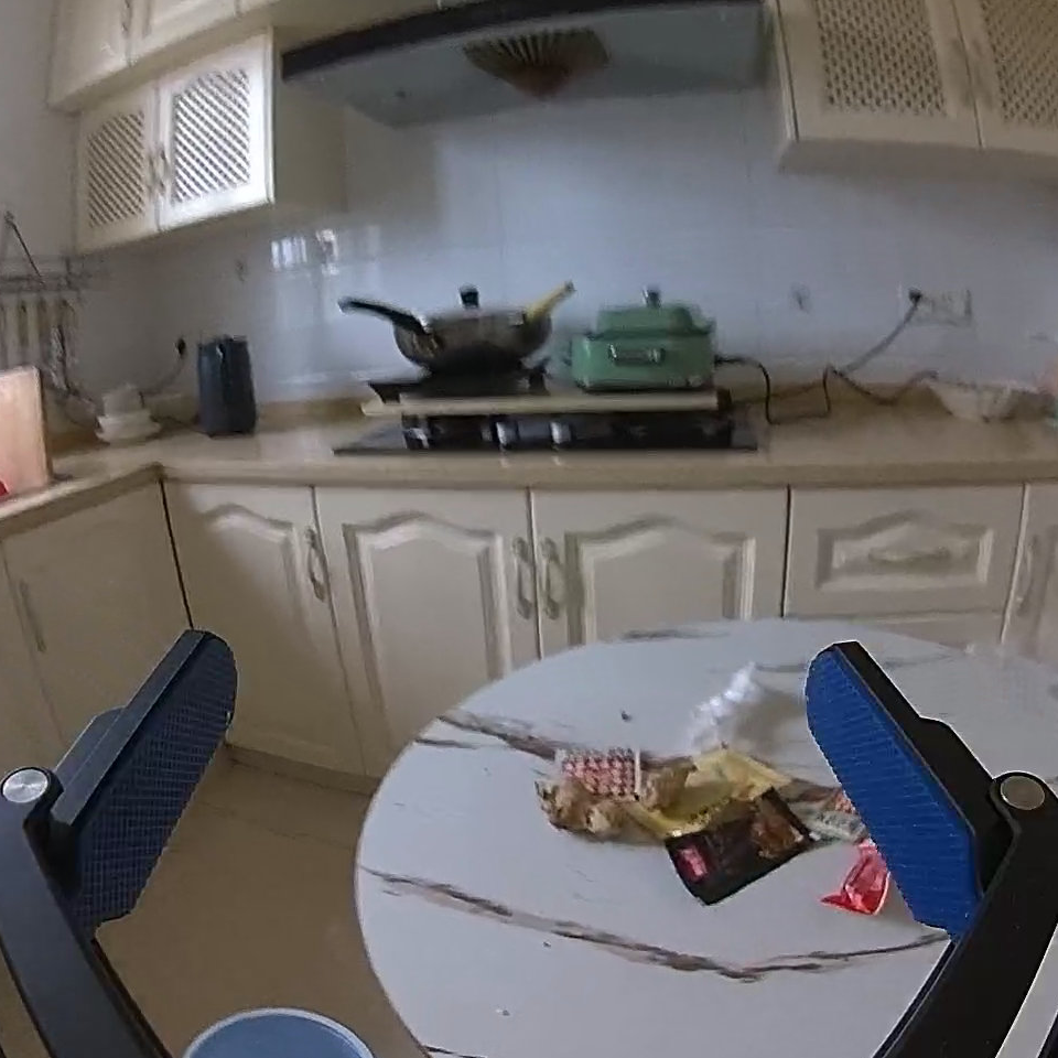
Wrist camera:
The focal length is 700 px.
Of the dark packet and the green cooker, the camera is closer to the dark packet.
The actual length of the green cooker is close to 25.3 centimetres.
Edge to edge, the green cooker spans 14.5 centimetres.
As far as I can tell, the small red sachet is 24.4 centimetres from the camera.
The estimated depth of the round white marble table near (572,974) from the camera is 22.0 centimetres.
